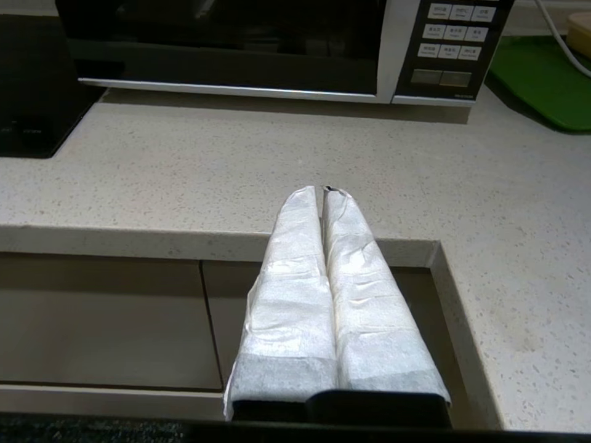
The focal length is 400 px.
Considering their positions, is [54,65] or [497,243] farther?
[54,65]

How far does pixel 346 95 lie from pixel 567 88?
35.4 cm

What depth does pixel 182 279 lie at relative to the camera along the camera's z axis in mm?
412

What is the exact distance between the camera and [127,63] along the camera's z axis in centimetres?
46.7

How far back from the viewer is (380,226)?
0.358 meters

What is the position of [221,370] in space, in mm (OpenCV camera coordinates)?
(-103, 207, 546)

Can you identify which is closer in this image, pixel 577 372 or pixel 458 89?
pixel 577 372

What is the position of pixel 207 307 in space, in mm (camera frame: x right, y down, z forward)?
(-102, 99, 452)

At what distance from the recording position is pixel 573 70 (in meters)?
0.642

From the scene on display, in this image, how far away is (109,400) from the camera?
60.5 cm

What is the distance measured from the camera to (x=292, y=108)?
1.630ft

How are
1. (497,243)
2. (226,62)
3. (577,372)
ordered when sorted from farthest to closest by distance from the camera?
1. (226,62)
2. (497,243)
3. (577,372)

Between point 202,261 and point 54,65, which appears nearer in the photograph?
point 202,261

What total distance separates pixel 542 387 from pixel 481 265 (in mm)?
103

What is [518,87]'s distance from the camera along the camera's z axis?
1.879ft

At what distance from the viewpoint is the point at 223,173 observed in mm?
401

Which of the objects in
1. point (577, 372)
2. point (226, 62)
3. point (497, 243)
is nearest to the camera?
point (577, 372)

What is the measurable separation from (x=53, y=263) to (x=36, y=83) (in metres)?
0.284

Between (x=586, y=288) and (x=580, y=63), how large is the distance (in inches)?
21.09

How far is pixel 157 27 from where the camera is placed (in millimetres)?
437

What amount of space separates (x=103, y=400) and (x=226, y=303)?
337mm

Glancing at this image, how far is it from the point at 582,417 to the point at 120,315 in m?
0.439

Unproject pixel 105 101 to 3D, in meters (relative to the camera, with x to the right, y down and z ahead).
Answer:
(-0.242, -0.152, 0.492)
